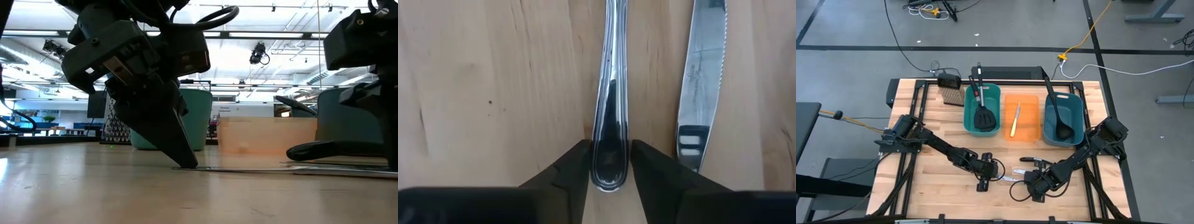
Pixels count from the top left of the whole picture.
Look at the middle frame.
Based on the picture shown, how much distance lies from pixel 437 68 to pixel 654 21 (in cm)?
9.8

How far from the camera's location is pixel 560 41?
0.09 m

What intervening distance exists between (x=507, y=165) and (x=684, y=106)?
8.4 centimetres

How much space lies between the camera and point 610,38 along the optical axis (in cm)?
8.4

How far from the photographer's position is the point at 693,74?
3.28 inches

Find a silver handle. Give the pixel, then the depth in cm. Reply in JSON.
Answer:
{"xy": [609, 93], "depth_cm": 8.7}

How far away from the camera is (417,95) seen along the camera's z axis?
0.09 m

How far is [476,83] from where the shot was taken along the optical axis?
0.09 m

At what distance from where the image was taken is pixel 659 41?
0.273 ft

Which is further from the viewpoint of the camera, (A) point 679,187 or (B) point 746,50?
(B) point 746,50

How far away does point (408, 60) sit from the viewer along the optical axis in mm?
91

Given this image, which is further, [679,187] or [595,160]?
[595,160]

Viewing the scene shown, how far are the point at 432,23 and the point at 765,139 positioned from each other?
0.506 ft

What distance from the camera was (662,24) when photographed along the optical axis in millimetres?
82

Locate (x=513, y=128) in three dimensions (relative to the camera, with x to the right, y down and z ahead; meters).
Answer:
(-0.037, 0.007, 0.091)

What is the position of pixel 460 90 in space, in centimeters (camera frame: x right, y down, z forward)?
(-6.1, -1.0, 9.1)

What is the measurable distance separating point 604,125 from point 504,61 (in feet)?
0.17
